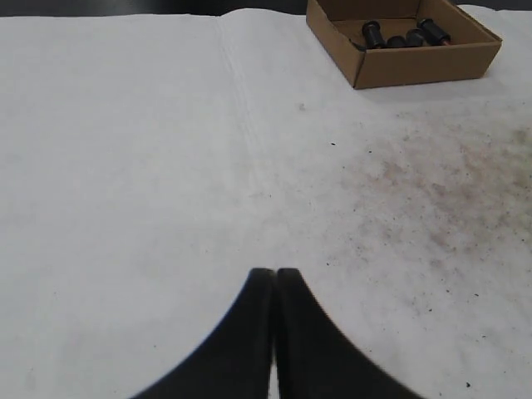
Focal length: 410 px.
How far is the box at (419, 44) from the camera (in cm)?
40.5
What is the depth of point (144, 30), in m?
0.447
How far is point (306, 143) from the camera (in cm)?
33.7
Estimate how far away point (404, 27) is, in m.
0.509
